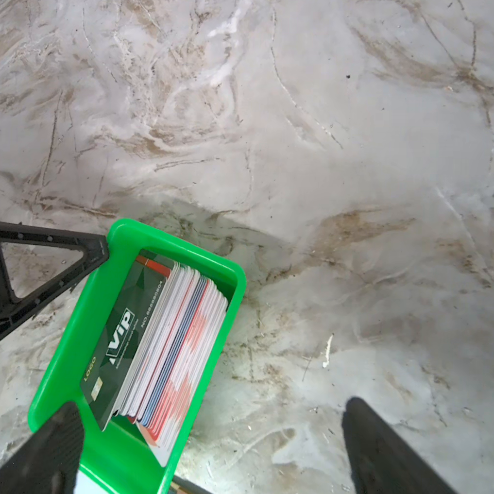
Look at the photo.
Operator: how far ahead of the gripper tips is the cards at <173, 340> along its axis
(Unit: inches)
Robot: 3 inches.
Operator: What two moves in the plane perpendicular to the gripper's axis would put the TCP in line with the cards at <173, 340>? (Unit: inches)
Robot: 1 inch to the left; 2 inches down.
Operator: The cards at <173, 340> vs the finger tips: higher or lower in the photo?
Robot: In the photo, the cards at <173, 340> appears higher than the finger tips.
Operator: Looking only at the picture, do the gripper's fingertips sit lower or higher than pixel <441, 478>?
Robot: The gripper's fingertips are higher in the picture.
